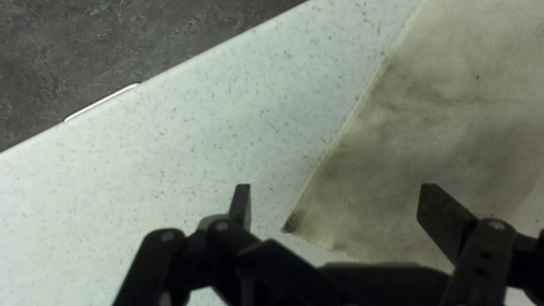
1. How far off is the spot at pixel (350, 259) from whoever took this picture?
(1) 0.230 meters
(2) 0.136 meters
1
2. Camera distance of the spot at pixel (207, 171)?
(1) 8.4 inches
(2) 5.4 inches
1
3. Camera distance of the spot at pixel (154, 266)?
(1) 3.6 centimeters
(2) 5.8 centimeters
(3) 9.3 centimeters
3
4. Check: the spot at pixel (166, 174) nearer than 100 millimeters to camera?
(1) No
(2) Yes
1
